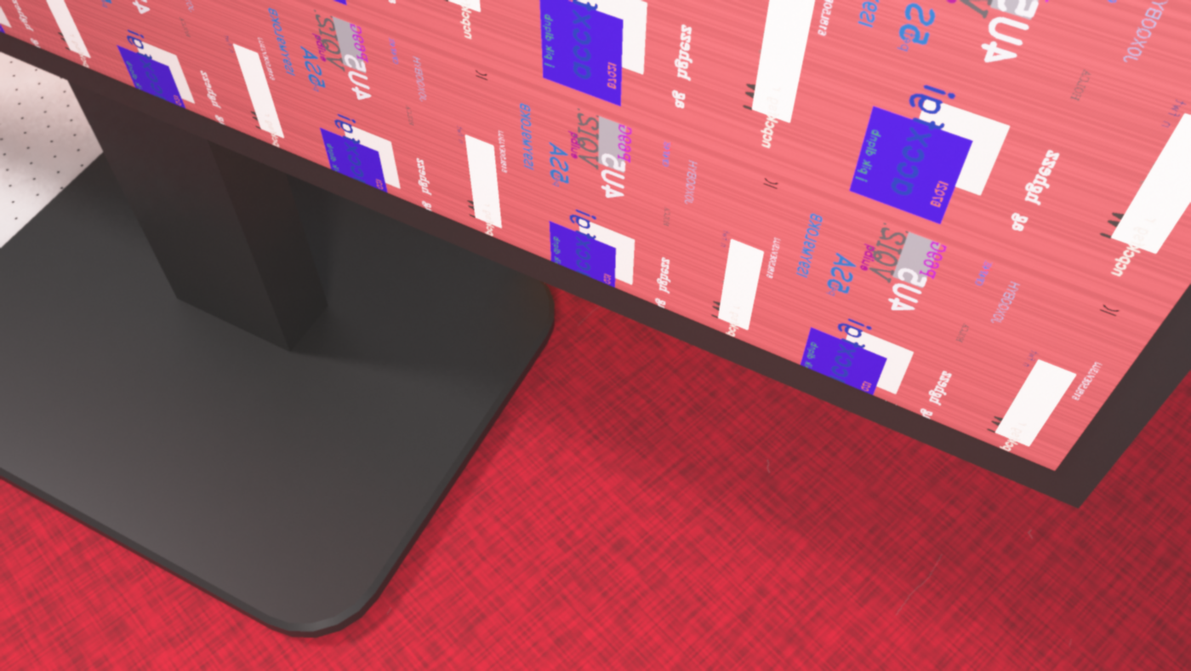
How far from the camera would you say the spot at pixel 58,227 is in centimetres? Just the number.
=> 46.4
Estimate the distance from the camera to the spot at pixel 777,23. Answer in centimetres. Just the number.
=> 19.0
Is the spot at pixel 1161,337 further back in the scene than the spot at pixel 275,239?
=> Nope.
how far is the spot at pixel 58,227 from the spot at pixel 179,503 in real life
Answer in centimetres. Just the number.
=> 14.7
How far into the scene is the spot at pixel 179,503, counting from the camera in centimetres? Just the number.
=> 39.2
